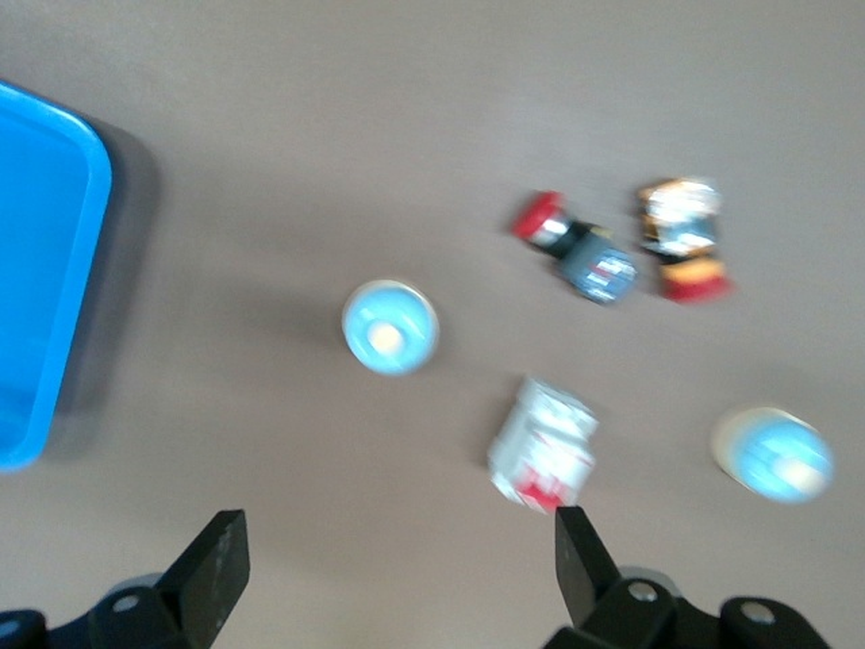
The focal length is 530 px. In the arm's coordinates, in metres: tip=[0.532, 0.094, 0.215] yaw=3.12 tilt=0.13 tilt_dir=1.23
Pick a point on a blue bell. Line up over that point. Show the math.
Blue bell: at (389, 329)
Spot straight below the gripper: (427, 350)
Gap right in the image: about -0.022 m
Gap up in the image: about 0.018 m
Image right, in the arm's axes = (cos(yaw), sin(yaw)) = (cos(3.12), sin(3.12)) = (-1.000, 0.022)
Image up, in the arm's axes = (-sin(yaw), cos(yaw)) = (-0.022, -1.000)
Move = gap right * image right + gap up * image up = -0.022 * (-1.000, 0.022) + 0.018 * (-0.022, -1.000) = (0.022, -0.018) m
Target = tip + move = (0.532, 0.094) + (0.022, -0.018) = (0.554, 0.076) m
Length of the move = sqrt(0.022^2 + (-0.018)^2) = 0.028 m
Lined up before the move (within 0.02 m)? 0.028 >= 0.02, so no
